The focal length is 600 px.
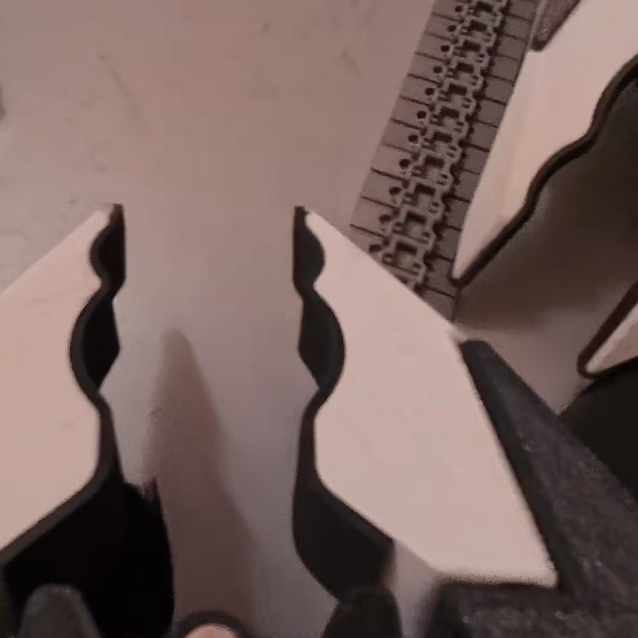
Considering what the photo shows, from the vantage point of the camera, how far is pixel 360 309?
0.337ft

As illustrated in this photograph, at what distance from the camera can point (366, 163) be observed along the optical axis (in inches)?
8.37

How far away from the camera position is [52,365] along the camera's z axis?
84 mm

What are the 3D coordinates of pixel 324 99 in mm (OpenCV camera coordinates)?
(1, -83, 222)

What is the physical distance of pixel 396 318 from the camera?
102 millimetres

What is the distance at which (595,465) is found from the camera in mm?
82

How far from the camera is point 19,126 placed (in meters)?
0.196

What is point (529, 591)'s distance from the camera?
0.068 meters

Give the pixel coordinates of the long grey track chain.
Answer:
(472, 57)

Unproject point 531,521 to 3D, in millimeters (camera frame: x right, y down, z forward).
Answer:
(22, 22, 74)

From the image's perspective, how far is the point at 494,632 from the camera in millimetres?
64
